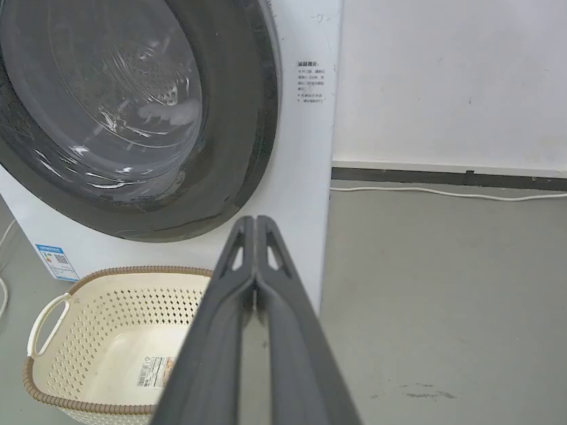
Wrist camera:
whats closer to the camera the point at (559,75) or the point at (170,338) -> The point at (170,338).
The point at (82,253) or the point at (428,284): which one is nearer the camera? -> The point at (82,253).
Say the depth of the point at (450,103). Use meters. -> 0.890 m.
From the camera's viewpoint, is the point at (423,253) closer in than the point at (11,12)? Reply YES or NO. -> NO.
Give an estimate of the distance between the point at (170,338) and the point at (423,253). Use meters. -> 0.600 m.
